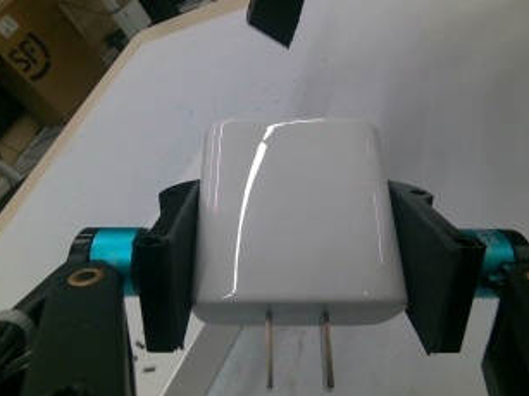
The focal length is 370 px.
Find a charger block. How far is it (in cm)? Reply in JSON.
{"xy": [297, 257], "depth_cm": 9.1}
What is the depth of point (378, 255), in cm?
9.0
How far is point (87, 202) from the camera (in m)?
0.360
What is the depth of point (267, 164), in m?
0.105
